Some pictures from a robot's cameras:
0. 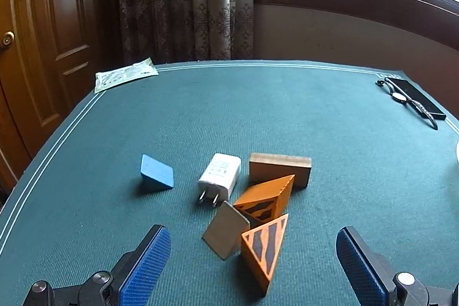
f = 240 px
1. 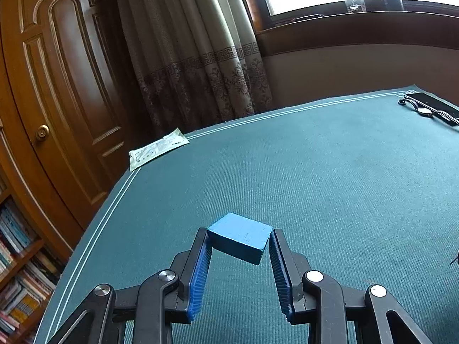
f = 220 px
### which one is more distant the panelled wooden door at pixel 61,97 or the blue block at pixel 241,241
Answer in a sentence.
When the panelled wooden door at pixel 61,97 and the blue block at pixel 241,241 are compared by camera distance, the farther is the panelled wooden door.

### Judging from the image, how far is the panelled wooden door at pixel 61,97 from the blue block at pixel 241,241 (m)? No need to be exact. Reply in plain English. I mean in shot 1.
Straight-line distance, the panelled wooden door at pixel 61,97 to the blue block at pixel 241,241: 1.13 meters.

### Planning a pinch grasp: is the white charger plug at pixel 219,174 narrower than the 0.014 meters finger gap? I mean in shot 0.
no

